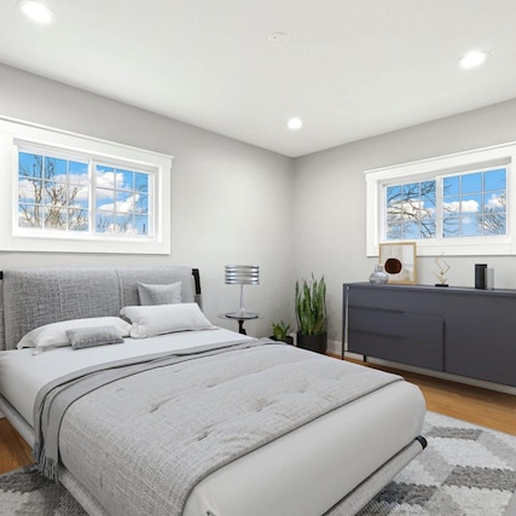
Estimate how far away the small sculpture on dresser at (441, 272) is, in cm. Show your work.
Edge pixels: (443, 253), (441, 286)
Real size ≈ 33.2 cm
Size in pixels = sqrt((443 - 441)^2 + (286 - 253)^2) = 33 px
Focal length ≈ 370 px
Distance from the camera = focal length * real size / size in pixels = 370 * 33.2 / 33 = 372.2 cm
